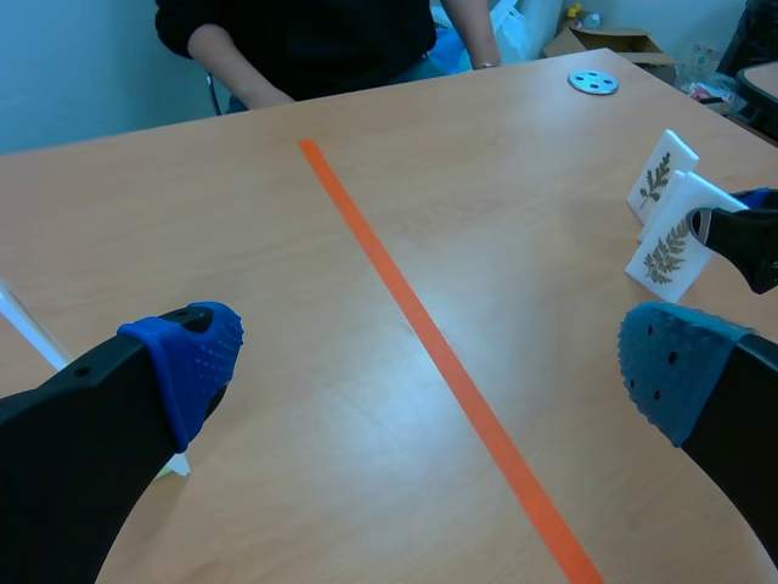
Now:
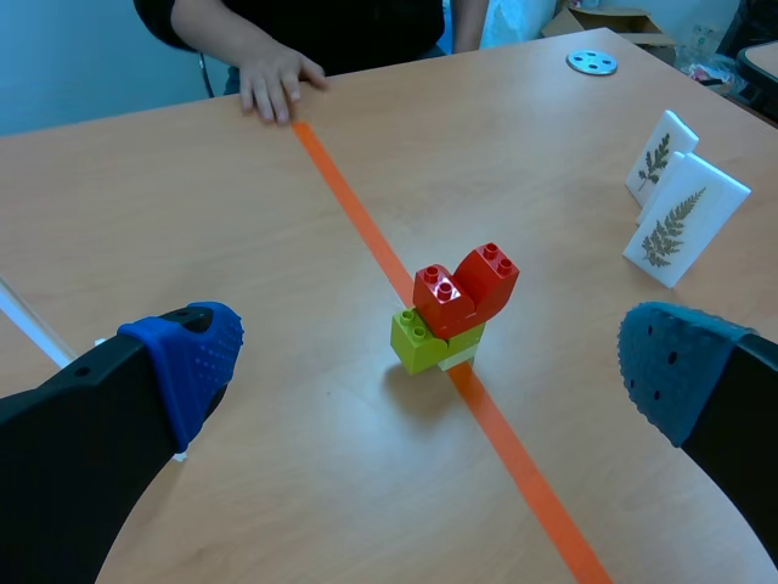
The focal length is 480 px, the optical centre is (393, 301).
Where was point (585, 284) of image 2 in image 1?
[587, 300]
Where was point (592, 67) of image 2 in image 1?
[593, 87]
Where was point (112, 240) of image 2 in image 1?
[120, 254]
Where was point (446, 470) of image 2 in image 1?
[449, 486]
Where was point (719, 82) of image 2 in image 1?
[719, 100]
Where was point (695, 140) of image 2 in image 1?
[696, 159]
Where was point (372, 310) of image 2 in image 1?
[376, 326]
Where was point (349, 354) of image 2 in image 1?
[353, 369]
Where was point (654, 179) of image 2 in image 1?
[655, 197]
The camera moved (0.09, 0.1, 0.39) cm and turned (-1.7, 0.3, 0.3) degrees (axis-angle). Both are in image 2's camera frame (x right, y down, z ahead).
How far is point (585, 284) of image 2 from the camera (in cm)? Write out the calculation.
In image 1: (587, 300)
Lens distortion: small
With the camera's turn undone = (587, 300) rotated by (1.7, -0.3, -0.3) degrees = (584, 285)
Parallax in x = 584 - 585 = -1 px, too small to triangulate
Depth by eye: about 43.3 cm
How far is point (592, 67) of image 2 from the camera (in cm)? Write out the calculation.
In image 1: (593, 87)
Lens distortion: small
With the camera's turn undone = (593, 87) rotated by (1.7, -0.3, -0.3) degrees = (592, 69)
Parallax in y = 69 - 67 = 2 px, too small to triangulate
Depth by eye: about 70.1 cm
